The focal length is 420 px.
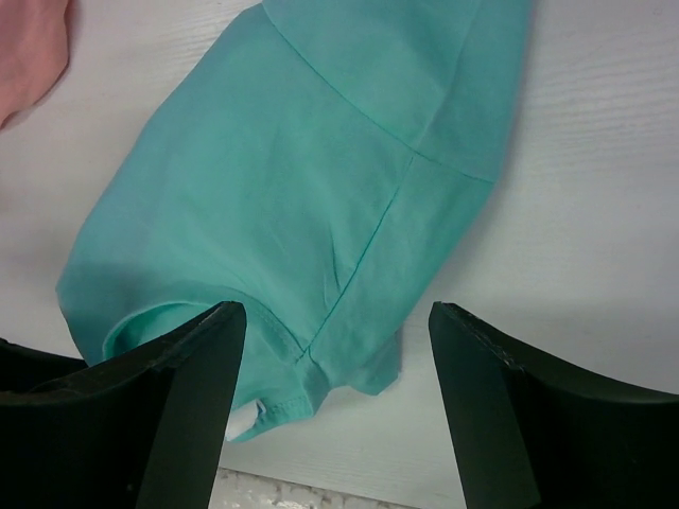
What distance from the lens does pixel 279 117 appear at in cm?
23.2

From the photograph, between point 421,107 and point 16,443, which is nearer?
point 16,443

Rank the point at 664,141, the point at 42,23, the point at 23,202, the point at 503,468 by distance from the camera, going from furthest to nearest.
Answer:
the point at 23,202 → the point at 42,23 → the point at 664,141 → the point at 503,468

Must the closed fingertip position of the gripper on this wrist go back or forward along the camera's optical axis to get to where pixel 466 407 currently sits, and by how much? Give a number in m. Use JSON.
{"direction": "back", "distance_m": 0.040}

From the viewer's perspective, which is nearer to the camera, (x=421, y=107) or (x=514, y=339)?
(x=514, y=339)

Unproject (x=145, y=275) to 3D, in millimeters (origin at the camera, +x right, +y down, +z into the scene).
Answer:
(-128, 15, 280)

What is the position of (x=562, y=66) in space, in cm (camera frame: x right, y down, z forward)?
(11.4, -9.4, 20.7)

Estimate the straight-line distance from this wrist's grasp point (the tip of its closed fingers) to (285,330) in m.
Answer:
0.095

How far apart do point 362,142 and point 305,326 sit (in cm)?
10.3

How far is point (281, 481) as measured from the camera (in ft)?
1.114

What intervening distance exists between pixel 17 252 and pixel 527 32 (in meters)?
0.444

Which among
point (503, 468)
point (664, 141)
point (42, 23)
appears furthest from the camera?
point (42, 23)

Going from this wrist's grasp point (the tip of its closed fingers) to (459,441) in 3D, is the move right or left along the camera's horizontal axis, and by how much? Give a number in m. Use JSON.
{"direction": "right", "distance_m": 0.034}

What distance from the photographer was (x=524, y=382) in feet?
0.250

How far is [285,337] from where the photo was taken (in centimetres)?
23.7

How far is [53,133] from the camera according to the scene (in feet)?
1.092

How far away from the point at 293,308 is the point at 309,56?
13.6 centimetres

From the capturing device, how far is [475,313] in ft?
0.828

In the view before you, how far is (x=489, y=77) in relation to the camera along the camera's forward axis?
0.209 meters

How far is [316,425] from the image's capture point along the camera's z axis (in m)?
0.314

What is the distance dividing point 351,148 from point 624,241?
15.1cm

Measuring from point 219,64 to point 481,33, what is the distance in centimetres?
14.4

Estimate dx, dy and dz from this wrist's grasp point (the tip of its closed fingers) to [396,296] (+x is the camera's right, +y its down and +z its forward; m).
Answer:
(0.032, 0.002, 0.071)

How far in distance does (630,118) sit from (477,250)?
99mm

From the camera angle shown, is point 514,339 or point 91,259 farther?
point 91,259

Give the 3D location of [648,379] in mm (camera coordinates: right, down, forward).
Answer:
(174, 70, 229)

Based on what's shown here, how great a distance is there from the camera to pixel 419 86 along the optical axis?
20.4 cm
